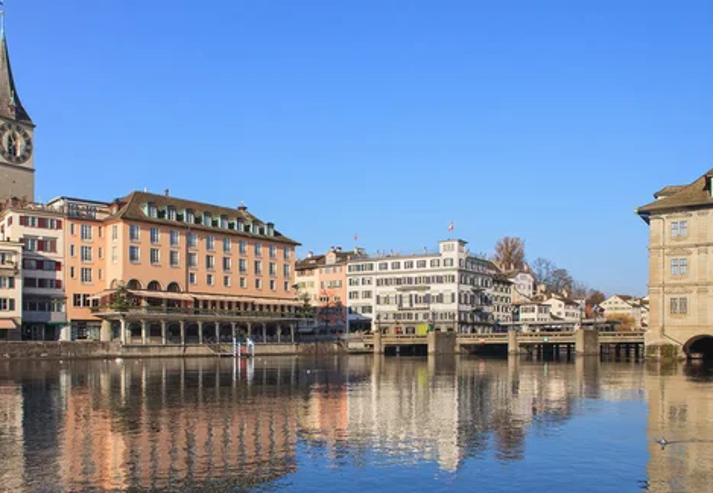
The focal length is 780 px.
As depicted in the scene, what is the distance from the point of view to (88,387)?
46177 mm

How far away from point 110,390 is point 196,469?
2620cm

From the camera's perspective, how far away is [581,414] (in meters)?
33.7

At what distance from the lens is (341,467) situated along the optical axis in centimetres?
2095

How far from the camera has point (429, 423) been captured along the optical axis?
2998cm

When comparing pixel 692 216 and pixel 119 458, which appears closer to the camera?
pixel 119 458

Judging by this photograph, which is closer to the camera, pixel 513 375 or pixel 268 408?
pixel 268 408

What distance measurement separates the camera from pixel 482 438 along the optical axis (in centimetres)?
2606

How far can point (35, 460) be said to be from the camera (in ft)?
69.5

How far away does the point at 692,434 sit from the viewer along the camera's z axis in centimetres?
2716

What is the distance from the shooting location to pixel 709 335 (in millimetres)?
75714

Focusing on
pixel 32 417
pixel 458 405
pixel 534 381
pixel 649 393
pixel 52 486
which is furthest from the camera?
pixel 534 381

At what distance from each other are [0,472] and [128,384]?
3000 centimetres

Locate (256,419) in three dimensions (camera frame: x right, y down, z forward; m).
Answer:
(-3.91, 6.71, 30.42)

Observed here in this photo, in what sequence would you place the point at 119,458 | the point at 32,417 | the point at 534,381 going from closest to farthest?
the point at 119,458, the point at 32,417, the point at 534,381

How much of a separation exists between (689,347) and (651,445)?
6061 cm

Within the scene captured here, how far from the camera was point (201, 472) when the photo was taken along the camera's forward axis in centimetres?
1980

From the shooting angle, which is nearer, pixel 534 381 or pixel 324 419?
pixel 324 419

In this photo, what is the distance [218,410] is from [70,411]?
6.14m

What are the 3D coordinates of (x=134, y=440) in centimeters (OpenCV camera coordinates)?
(-701, 612, 2461)

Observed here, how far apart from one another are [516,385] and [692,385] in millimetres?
10684

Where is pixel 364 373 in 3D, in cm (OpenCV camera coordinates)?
(63, 1072, 6629)

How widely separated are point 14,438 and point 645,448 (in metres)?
19.9
